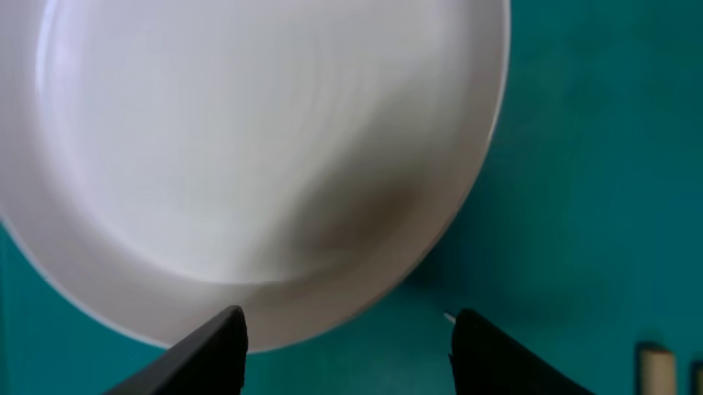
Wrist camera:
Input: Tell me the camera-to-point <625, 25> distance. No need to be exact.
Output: About 11 cm
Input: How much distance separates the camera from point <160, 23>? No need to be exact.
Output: About 13 cm
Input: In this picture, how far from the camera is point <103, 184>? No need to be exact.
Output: About 14 cm
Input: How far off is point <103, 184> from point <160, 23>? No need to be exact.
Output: About 7 cm
